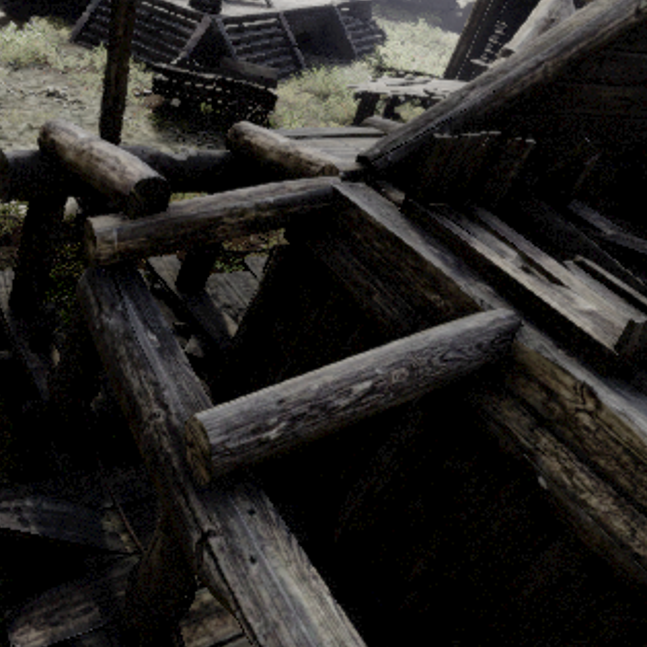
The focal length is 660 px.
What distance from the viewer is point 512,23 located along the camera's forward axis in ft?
79.1

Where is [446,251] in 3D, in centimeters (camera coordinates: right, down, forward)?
(95, -59, 556)

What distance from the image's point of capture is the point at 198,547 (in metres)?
3.85

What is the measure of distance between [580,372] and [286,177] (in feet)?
13.0

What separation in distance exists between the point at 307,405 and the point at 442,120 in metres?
3.67

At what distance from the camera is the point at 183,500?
4.03m

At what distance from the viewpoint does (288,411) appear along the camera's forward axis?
401cm

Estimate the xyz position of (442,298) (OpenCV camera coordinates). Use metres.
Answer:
(0.88, -0.20, 5.30)

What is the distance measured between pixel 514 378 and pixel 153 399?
2535 millimetres

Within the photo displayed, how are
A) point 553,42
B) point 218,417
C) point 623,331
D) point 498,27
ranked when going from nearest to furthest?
point 218,417 → point 623,331 → point 553,42 → point 498,27

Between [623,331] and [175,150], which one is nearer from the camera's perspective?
[623,331]

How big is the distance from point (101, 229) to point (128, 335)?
35.5 inches

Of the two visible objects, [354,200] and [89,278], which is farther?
[354,200]

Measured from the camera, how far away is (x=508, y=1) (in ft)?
78.2

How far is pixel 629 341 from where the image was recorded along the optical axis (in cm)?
454

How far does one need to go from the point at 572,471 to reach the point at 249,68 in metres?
15.0

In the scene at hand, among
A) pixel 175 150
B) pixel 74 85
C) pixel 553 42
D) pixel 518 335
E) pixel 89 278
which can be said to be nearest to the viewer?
pixel 518 335

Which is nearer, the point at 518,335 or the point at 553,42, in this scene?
the point at 518,335

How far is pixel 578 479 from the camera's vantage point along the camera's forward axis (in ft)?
14.6

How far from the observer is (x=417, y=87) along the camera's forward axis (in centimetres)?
1798

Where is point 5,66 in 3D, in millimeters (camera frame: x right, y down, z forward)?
(-8056, -6506, 15504)

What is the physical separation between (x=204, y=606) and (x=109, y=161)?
3.95 m

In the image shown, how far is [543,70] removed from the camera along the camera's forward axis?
675cm
